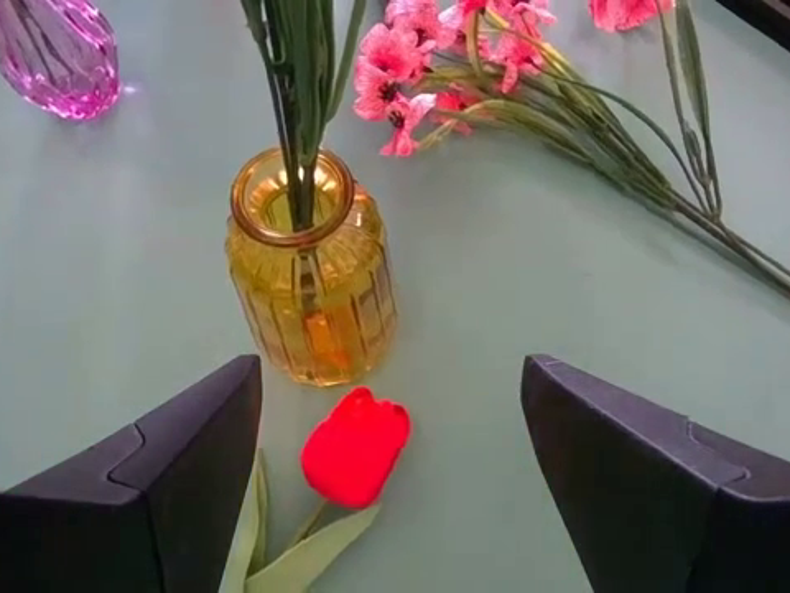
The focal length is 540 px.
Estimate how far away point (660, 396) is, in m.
0.240
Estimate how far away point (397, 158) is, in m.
0.294
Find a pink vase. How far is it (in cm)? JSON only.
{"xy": [48, 35], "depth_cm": 26.7}
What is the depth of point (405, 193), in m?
0.285
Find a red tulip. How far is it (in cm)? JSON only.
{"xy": [351, 452], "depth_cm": 21.7}
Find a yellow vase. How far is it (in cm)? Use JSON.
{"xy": [311, 274], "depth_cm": 17.2}
